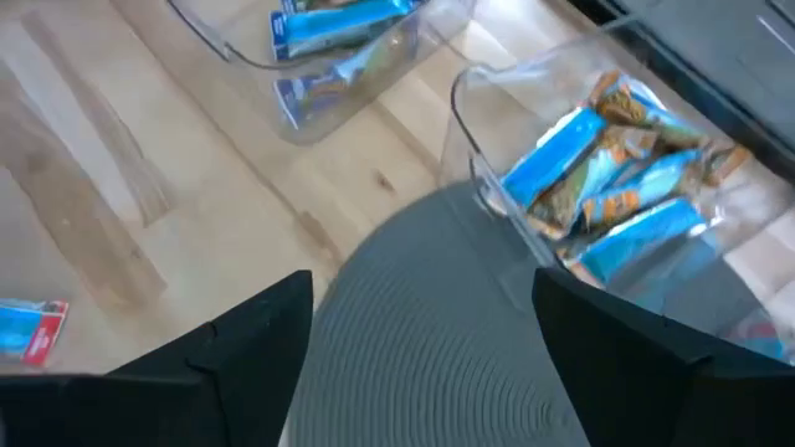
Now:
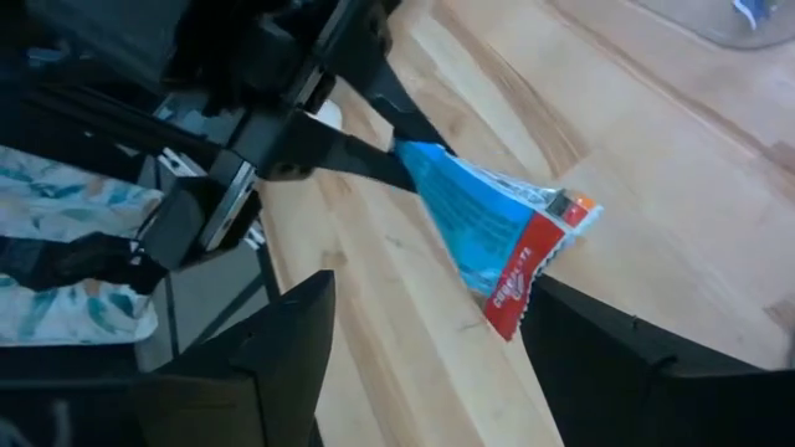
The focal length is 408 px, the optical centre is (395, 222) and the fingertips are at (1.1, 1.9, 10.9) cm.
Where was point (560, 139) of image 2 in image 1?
[154, 189]
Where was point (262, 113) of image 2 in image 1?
out of view
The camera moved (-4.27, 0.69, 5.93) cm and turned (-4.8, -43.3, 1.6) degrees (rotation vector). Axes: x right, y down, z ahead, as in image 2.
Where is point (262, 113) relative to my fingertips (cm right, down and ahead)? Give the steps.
Match in image 1: out of view, so can't triangulate
Depth by eye ≈ 15.2 cm
Right of the camera = (x − centre x) × depth ÷ focal length = (262 − 395) × 15.2 ÷ 408 = -5.0 cm
Down from the camera = (y − centre y) × depth ÷ focal length = (113 − 222) × 15.2 ÷ 408 = -4.1 cm
From the fingertips = (right, down, depth) − fingertips = (-5.0, -4.1, 15.2) − (1.1, 1.9, 10.9) = (-6.1, -6.0, 4.3) cm
Between the fingers? no
